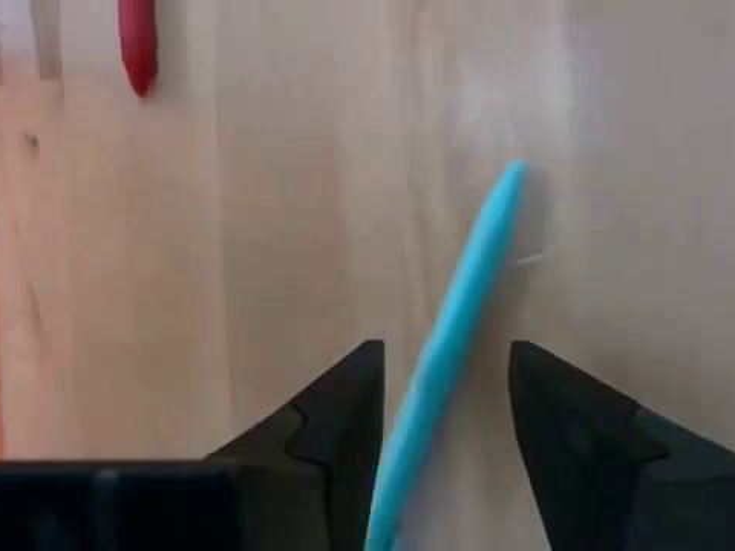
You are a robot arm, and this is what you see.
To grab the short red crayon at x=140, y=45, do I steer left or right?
left
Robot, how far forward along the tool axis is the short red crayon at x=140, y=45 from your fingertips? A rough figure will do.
roughly 0.04 m
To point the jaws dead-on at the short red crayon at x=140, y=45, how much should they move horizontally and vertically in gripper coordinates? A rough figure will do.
0.08 m to the left; 0.07 m up
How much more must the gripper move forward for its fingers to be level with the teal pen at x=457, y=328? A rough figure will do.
roughly 0.01 m
